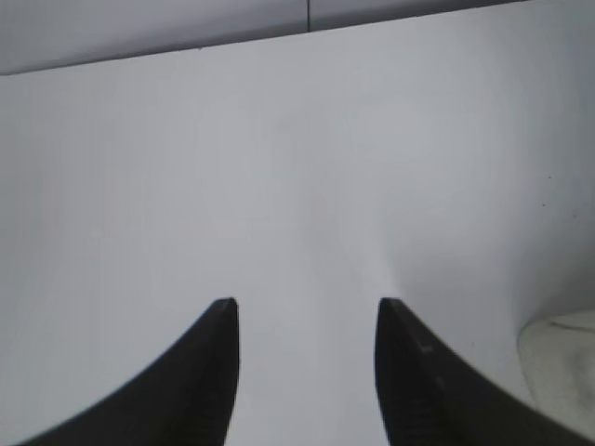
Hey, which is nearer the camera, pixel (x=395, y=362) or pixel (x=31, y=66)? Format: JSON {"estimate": "pixel (x=395, y=362)"}
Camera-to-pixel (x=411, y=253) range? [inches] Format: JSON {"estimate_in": 17.0}
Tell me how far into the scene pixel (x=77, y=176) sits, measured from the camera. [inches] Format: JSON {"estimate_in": 17.8}
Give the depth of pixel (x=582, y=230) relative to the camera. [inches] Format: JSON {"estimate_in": 17.1}
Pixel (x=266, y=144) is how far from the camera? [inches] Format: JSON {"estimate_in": 18.0}
